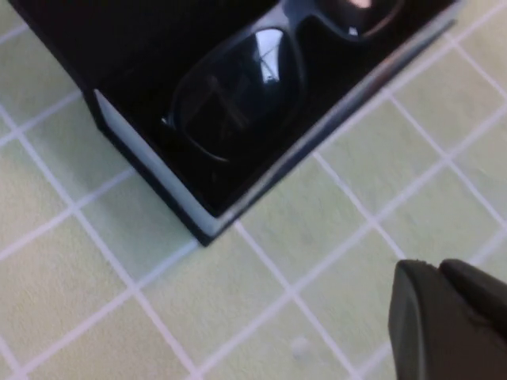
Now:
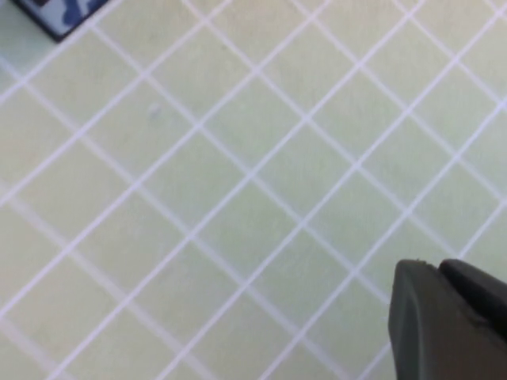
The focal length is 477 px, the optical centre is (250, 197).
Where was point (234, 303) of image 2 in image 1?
out of view
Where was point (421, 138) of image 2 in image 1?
out of view
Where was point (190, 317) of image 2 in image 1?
out of view
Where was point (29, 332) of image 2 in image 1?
out of view
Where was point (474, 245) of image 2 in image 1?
out of view
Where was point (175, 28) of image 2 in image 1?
[335, 230]
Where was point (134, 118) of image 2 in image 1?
[272, 355]
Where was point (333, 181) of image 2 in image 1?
out of view
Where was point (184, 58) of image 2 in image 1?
[344, 274]
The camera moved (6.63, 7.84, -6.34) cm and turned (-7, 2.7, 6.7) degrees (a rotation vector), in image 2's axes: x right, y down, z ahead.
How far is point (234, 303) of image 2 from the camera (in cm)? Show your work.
In image 1: out of view, so can't triangulate
Estimated depth: about 24.6 cm
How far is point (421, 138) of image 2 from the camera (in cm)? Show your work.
In image 1: out of view, so can't triangulate
Estimated depth: about 27.1 cm
